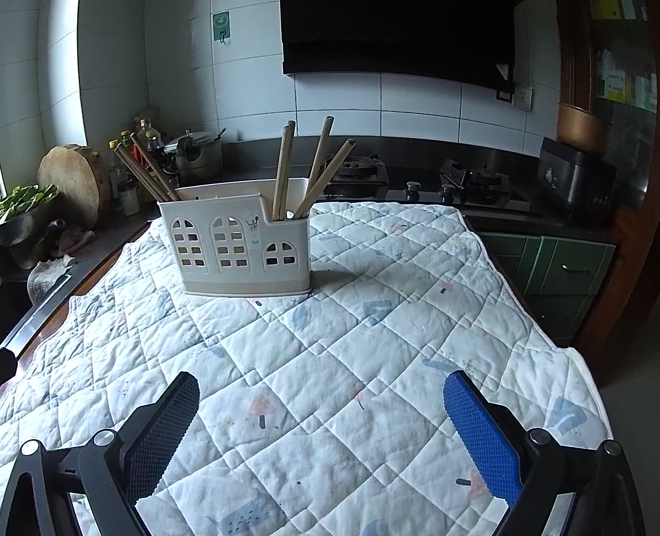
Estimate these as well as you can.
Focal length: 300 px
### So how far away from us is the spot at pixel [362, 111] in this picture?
Approximately 107.8 cm

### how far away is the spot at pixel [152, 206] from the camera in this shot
Approximately 86.3 cm

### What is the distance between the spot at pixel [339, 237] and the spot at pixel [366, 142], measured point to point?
Approximately 72.9 cm

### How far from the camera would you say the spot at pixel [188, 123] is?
Approximately 109.7 cm

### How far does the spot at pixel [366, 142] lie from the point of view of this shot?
Approximately 112.2 cm

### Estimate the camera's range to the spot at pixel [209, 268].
Approximately 38.6 cm

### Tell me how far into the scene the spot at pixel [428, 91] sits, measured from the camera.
Approximately 101.1 cm

